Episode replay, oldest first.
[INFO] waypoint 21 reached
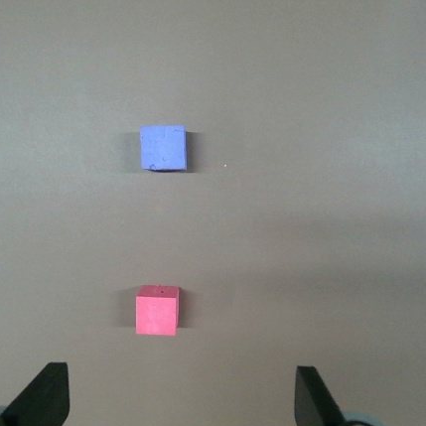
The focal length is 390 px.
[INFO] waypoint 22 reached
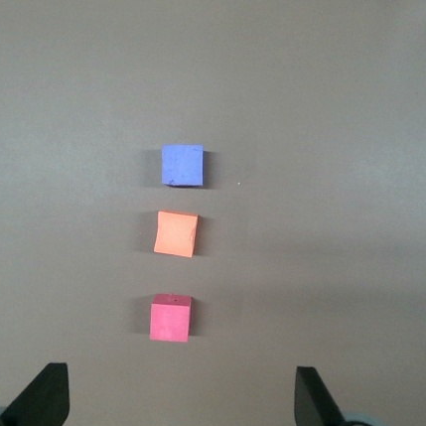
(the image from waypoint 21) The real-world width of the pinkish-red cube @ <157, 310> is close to 65 mm.
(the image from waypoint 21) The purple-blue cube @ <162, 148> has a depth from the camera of 534 mm.
